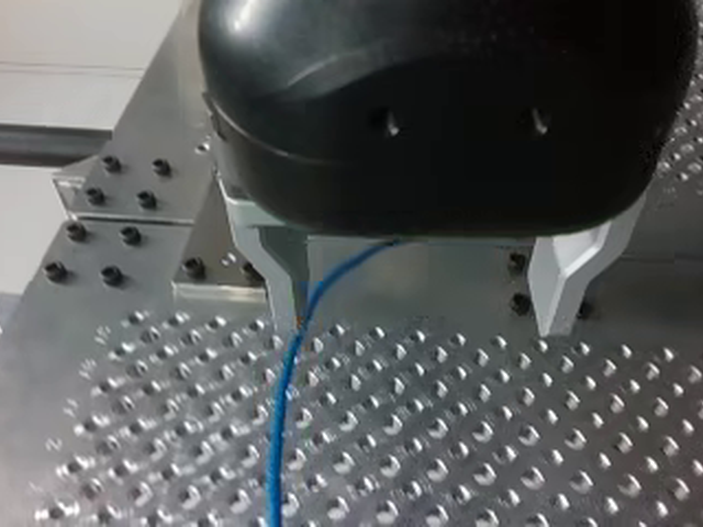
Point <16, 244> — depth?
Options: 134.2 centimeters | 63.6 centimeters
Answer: 134.2 centimeters
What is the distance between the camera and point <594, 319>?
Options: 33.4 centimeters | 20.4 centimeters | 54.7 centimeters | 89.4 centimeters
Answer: 33.4 centimeters
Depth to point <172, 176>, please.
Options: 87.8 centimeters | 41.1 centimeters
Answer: 41.1 centimeters
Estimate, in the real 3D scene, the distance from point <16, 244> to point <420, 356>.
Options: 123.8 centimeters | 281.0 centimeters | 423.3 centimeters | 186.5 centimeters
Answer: 123.8 centimeters
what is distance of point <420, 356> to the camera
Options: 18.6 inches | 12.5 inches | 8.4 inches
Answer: 12.5 inches
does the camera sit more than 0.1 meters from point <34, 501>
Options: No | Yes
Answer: Yes
